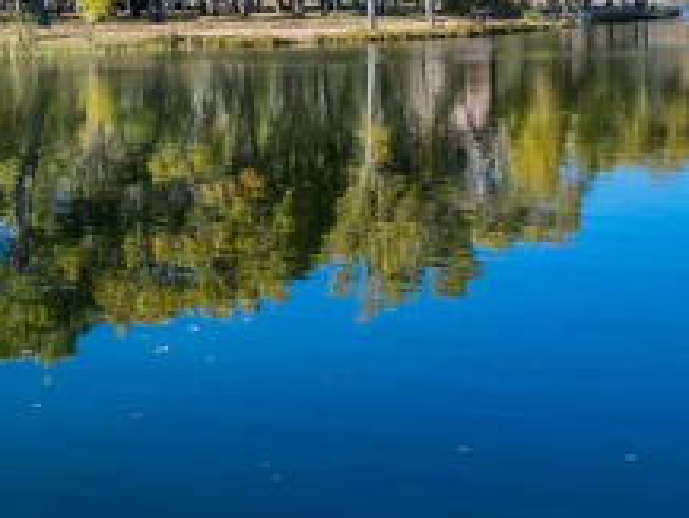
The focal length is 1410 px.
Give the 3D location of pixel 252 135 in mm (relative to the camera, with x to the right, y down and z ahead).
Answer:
(-2070, -2798, 32060)

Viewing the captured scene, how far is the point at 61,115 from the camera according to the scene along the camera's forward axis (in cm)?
3756

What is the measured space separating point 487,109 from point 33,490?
93.9 feet

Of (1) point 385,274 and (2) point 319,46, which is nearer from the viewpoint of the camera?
(1) point 385,274

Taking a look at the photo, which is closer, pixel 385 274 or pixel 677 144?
pixel 385 274

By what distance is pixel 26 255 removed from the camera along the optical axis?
1823cm

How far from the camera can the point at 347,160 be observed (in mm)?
27345

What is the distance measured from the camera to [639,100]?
131ft

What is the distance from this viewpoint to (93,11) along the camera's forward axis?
7244 centimetres

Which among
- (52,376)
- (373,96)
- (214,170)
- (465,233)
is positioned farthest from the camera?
(373,96)

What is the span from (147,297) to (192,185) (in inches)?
327

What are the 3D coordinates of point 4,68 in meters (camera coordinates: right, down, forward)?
(-14.86, -8.31, 60.59)

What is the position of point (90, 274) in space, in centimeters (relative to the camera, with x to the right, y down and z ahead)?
(-307, 21, 1708)

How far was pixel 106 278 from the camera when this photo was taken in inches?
666

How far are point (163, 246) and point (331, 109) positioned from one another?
19.7 metres

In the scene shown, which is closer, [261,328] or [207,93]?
[261,328]

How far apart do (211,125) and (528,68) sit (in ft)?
74.6

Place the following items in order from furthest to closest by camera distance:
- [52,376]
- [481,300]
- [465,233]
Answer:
[465,233]
[481,300]
[52,376]

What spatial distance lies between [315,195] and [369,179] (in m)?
2.01

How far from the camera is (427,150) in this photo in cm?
2881

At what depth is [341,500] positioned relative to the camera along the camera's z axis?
10.0m

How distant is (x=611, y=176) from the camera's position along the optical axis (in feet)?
83.4

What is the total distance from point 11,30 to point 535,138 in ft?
165
